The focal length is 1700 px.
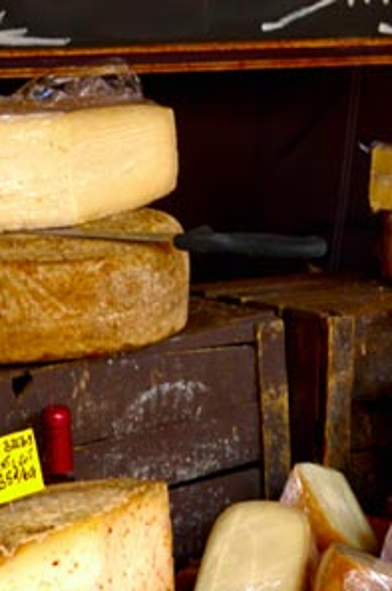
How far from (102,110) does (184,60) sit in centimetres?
75

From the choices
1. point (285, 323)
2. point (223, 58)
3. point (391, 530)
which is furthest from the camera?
point (223, 58)

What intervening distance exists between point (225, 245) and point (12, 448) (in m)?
0.42

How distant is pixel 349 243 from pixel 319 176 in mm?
178

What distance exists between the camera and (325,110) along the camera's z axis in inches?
137

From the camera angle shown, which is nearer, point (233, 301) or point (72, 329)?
point (72, 329)

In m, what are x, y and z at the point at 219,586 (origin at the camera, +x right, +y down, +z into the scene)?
(0.03, 0.36, 2.17)

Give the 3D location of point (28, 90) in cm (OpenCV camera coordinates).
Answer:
(-24, -30, 246)

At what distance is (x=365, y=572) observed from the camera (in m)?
2.10

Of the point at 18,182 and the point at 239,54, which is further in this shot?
the point at 239,54

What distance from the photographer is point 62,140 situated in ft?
7.41

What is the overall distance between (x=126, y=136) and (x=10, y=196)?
197 mm

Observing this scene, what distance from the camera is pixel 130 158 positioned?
2369 millimetres

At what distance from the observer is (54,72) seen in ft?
9.31

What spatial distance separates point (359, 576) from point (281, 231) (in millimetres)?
1426

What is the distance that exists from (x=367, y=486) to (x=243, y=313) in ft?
1.13

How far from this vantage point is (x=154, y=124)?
2396 millimetres

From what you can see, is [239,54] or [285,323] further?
[239,54]

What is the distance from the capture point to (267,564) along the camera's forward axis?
2.19 m

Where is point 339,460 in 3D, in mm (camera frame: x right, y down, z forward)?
(217, 249, 2603)

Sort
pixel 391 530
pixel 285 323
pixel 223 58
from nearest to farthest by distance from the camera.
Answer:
pixel 391 530, pixel 285 323, pixel 223 58

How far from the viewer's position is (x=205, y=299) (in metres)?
2.71

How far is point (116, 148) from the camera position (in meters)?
2.34
